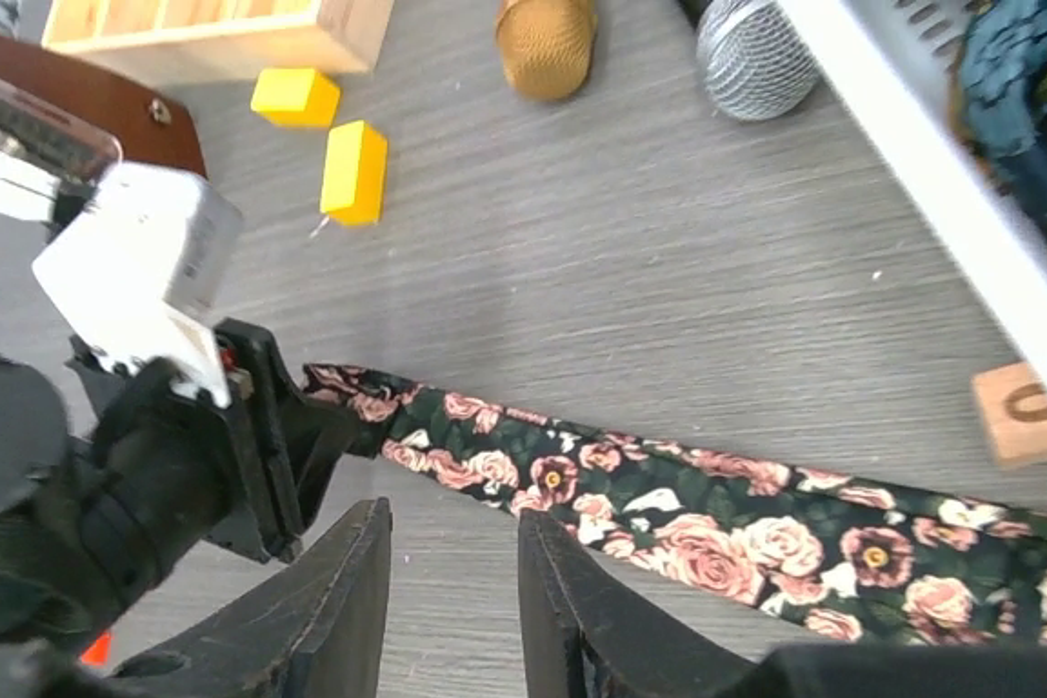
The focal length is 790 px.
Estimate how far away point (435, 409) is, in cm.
40.3
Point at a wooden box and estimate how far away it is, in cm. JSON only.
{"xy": [173, 44], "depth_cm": 51.0}
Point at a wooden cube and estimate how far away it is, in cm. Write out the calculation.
Location: (355, 144)
Opposite edges: (348, 224), (360, 120)
Size in the image = √((360 − 348)² + (224 − 120)²) = 105 px
Actual size ≈ 5.9 cm
Distance = focal length × actual size / size in the image = 790 × 5.9 / 105 = 44.4 cm
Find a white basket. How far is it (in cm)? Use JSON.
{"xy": [875, 68], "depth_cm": 22.1}
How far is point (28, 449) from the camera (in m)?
0.185
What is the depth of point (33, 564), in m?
0.194
